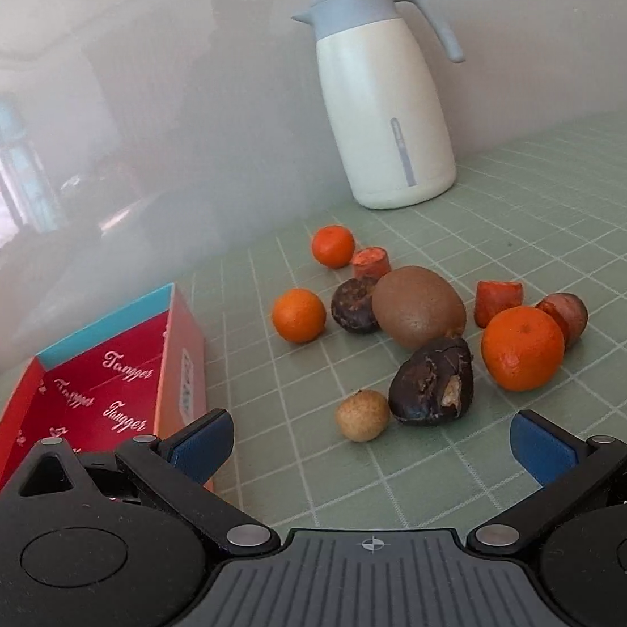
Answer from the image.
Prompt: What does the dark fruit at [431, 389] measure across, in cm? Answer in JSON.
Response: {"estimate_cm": 4.1}

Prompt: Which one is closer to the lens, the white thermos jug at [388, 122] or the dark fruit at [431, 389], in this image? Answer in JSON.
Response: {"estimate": "dark fruit"}

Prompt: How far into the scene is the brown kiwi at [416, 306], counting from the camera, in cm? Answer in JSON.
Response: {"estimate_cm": 23.6}

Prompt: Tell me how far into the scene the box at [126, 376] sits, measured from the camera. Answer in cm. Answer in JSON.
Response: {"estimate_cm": 33.6}

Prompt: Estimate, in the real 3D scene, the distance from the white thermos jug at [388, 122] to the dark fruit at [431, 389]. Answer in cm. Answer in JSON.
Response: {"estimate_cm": 31.8}

